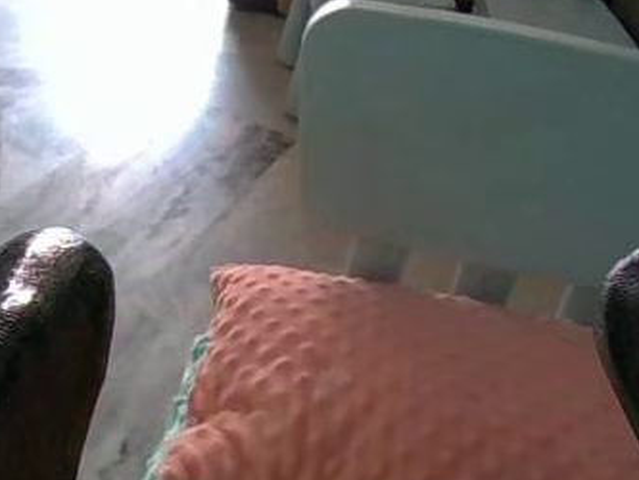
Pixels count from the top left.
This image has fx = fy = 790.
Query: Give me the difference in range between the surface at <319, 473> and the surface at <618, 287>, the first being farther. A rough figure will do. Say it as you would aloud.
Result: Fourteen inches
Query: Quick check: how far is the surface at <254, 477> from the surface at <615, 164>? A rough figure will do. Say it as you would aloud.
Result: Thirteen inches
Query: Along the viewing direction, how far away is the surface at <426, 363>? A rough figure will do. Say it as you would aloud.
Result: Twenty-one inches
